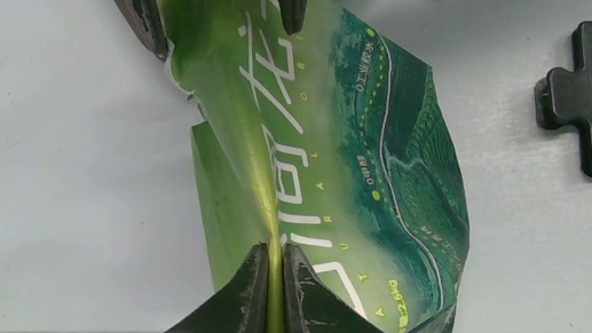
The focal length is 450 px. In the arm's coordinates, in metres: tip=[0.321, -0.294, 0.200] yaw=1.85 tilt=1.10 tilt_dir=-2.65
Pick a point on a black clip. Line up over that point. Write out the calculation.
Black clip: pixel (578, 98)
Where the gripper would land: (275, 241)
Gap right in the image ~ 0.130 m
Gap up in the image ~ 0.094 m
Image right, in the arm's axes = (cos(yaw), sin(yaw)) = (cos(1.85), sin(1.85)) = (-0.276, 0.961)
Image up, in the arm's axes = (-sin(yaw), cos(yaw)) = (-0.961, -0.276)
Move = gap right * image right + gap up * image up = 0.130 * (-0.276, 0.961) + 0.094 * (-0.961, -0.276) = (-0.126, 0.099) m
Goal = tip + move = (0.321, -0.294) + (-0.126, 0.099) = (0.195, -0.195) m
Length of the move = sqrt((-0.126)**2 + 0.099**2) = 0.160 m
Already lined up (within 0.02 m)? 0.160 >= 0.02, so no
